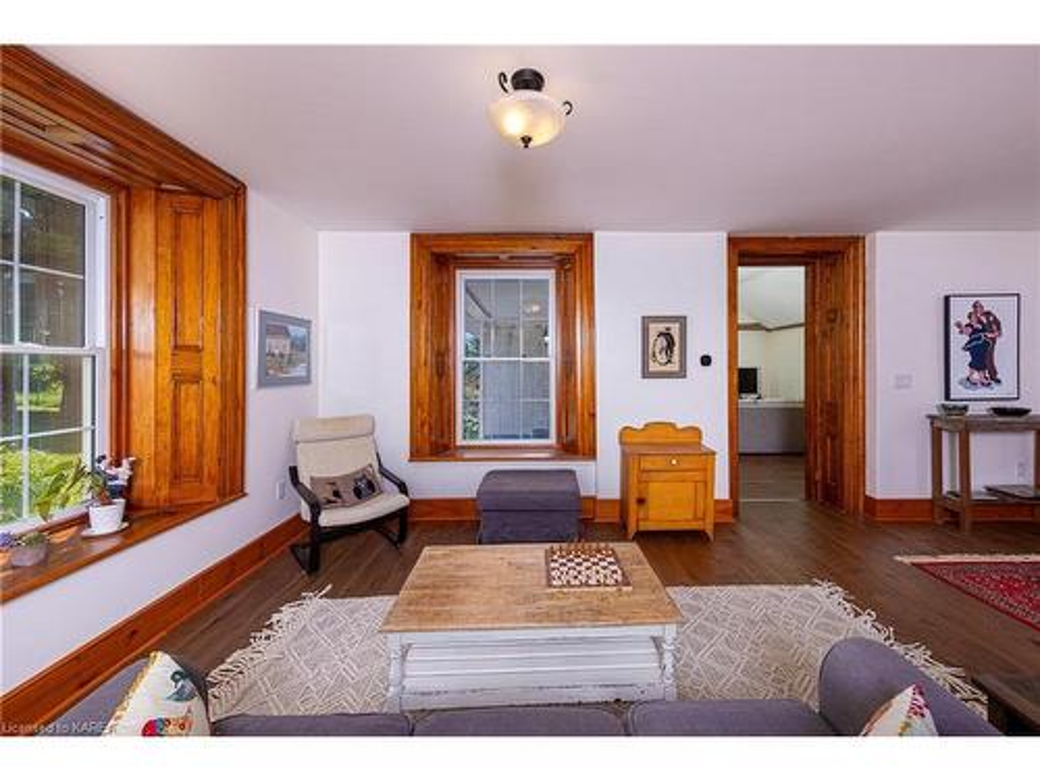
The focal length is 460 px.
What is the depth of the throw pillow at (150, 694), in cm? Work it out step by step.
Opposite edges: (103, 729), (211, 729)
Real size ~ 19.5 cm
Size in the image = 211 - 103 = 108 px
Depth = focal length * real size / size in the image = 460 * 19.5 / 108 = 83.1 cm
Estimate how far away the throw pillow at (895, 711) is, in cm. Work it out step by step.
Opposite edges: (860, 732), (938, 732)
Real size ~ 12.7 cm
Size in the image = 938 - 860 = 78 px
Depth = focal length * real size / size in the image = 460 * 12.7 / 78 = 74.9 cm
